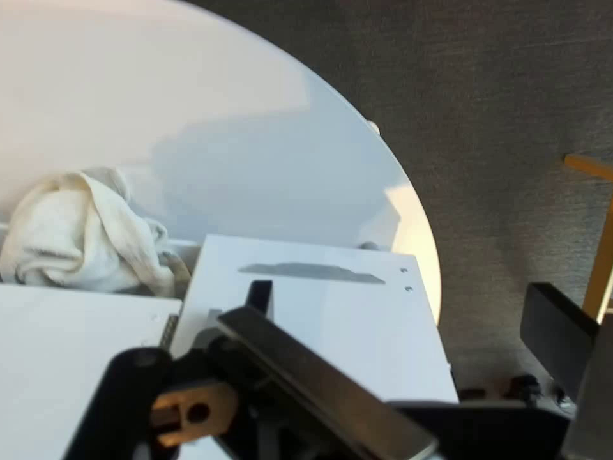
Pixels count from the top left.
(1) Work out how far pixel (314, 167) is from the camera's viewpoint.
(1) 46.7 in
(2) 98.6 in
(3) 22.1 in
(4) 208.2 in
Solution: (3) 22.1 in
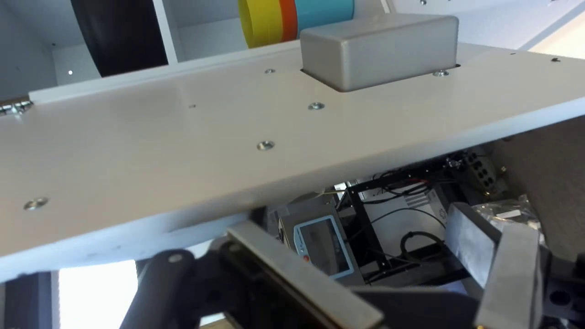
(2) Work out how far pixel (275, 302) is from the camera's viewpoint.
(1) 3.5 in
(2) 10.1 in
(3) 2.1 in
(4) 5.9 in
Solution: (1) 3.5 in
